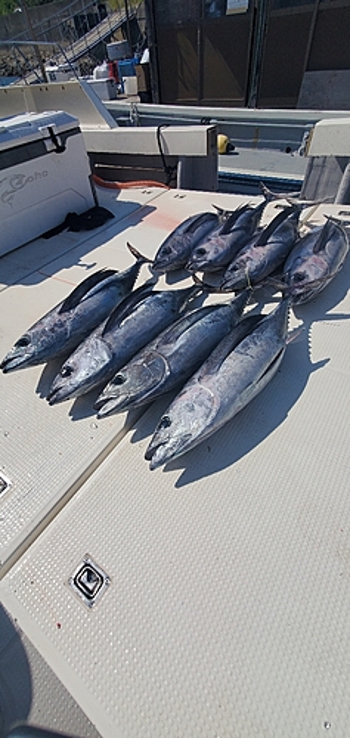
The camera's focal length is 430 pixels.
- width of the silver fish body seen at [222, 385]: 15.4 cm.
